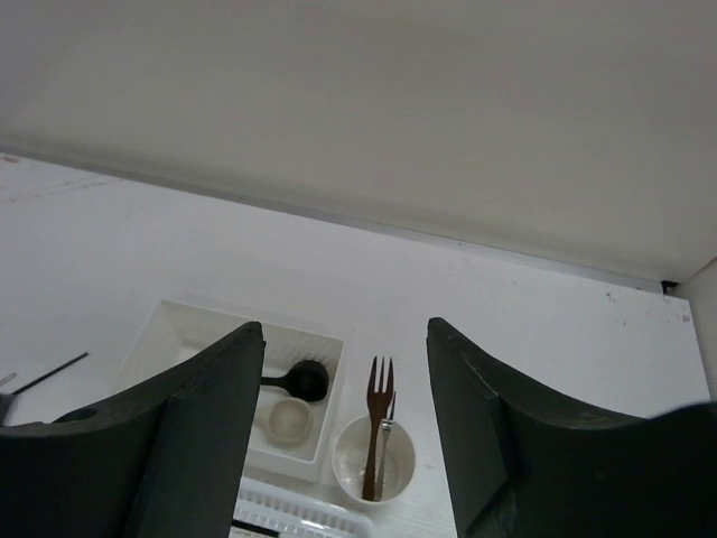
How far does the small metal fork at <383, 446> lie from the point of view of this shot? Reply in plain English. -> The distance between the lens and the small metal fork at <383, 446> is 16.5 in.
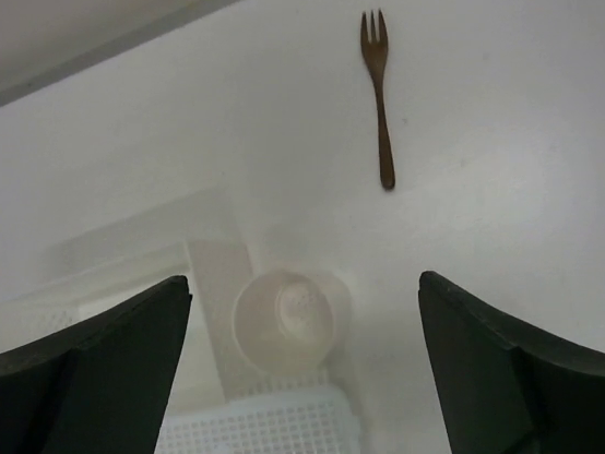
How far does the brown fork at <379, 98> lie from the point of view of this shot? Reply in plain English. -> The distance between the lens and the brown fork at <379, 98> is 14.7 in.
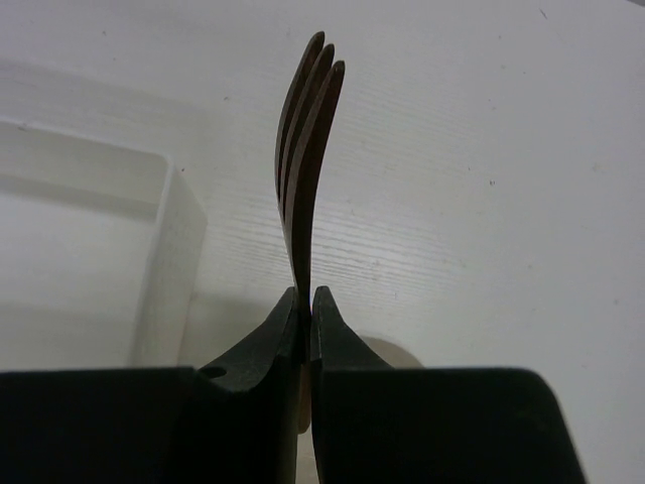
How far does the cream cup at <398, 353> lie from the point of view of this shot? Reply in plain English. -> The distance between the lens and the cream cup at <398, 353> is 9.2 in.
